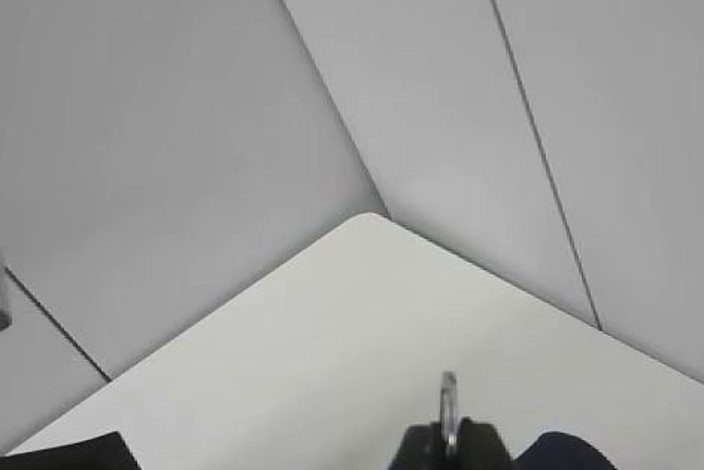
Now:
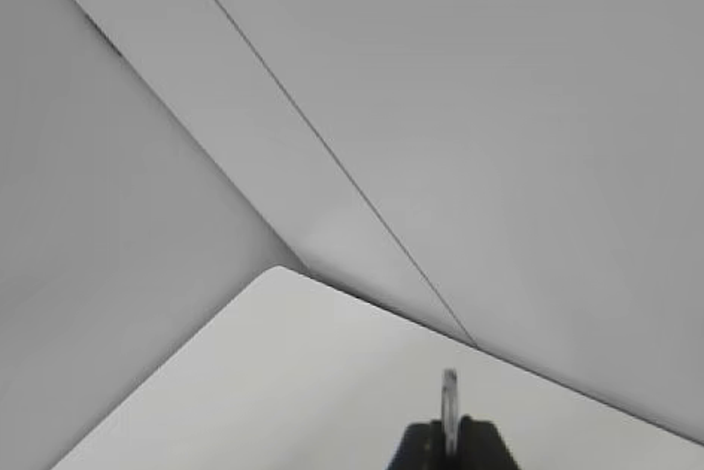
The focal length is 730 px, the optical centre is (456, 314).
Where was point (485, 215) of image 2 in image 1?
[698, 240]
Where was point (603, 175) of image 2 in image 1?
out of view
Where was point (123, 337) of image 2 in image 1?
[221, 251]
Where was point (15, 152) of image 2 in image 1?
[164, 63]
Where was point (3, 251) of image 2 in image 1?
[136, 153]
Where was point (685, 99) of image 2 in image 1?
out of view
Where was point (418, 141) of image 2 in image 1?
[663, 172]
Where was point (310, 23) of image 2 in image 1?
[604, 63]
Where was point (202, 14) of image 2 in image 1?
[455, 10]
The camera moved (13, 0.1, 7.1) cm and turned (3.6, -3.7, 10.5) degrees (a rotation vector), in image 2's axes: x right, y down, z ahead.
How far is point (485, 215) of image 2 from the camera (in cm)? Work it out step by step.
In image 1: (698, 240)
Lens distortion: small
Corrected for the turn = (698, 240) rotated by (-3.6, 3.7, -10.5) degrees = (736, 237)
Parallax in x = 736 − 485 = 251 px
Pixels from centre = 736 − 456 = 280 px
Depth = (focal length × move right − pixels from centre × move ahead) ÷ parallax = (730 × 13 − 280 × 7.1) ÷ 251 = (9490 − 1988) ÷ 251 = 7502 ÷ 251 = 29.9 cm
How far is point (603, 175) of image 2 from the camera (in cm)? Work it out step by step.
In image 1: out of view, so can't triangulate
Estimated depth ≈ 21.4 cm
